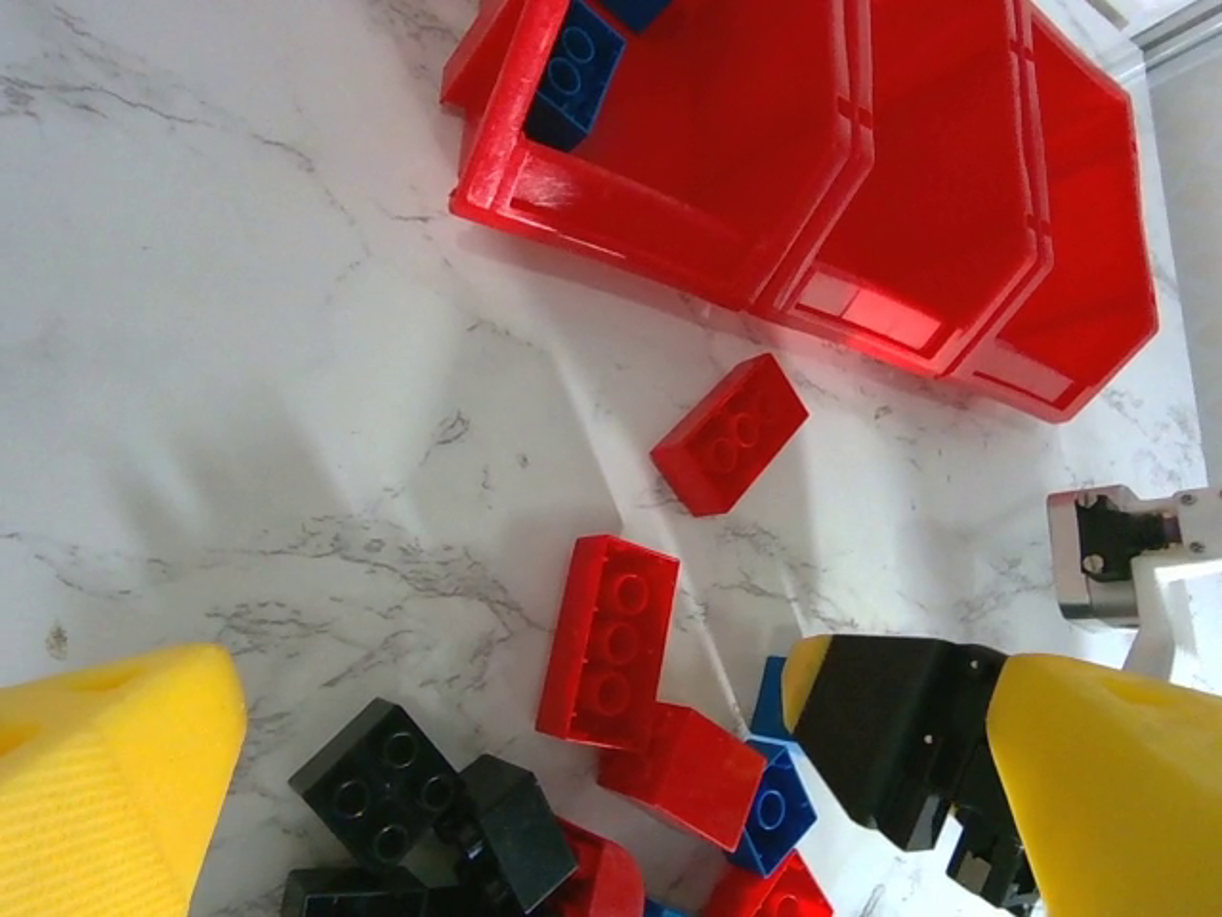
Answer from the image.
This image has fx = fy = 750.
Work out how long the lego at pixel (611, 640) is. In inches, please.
2.5 in

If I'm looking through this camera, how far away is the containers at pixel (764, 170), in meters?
0.275 m

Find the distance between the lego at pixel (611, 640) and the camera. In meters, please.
0.241 m

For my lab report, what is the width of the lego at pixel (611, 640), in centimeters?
3.7 cm

